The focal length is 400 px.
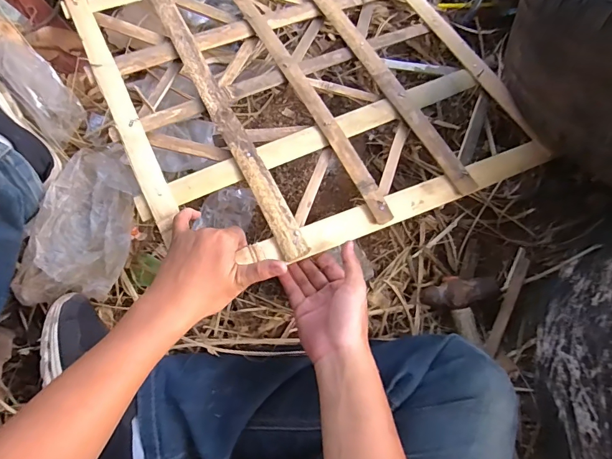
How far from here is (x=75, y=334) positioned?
47.1cm

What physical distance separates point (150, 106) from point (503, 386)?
0.525 metres

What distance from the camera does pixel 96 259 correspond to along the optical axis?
1.710 ft

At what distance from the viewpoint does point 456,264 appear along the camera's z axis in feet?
1.950

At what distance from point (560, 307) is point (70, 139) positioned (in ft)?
2.274

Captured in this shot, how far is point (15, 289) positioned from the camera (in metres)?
0.526

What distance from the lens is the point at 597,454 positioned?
0.430 m

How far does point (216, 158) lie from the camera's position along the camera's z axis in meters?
0.501

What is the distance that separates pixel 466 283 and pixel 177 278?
38.3 cm

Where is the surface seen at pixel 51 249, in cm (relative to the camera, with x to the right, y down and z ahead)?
(-35.4, 2.6, 52.9)

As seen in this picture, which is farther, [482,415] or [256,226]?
[256,226]

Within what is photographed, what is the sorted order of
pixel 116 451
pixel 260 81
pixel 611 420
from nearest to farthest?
pixel 611 420, pixel 116 451, pixel 260 81

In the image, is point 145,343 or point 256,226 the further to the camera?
point 256,226

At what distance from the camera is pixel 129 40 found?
0.613 meters

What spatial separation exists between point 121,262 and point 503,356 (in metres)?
0.530

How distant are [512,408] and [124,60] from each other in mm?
624

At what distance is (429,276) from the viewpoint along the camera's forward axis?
1.947 ft

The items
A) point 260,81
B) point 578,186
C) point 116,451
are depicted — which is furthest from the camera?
point 578,186

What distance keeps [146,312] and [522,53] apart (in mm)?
519

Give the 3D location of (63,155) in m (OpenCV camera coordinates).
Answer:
(-0.369, -0.113, 0.570)

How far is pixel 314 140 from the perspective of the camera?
20.41 inches

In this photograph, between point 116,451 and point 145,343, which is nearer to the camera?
point 145,343

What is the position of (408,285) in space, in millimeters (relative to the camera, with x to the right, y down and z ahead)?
(141, 76, 595)
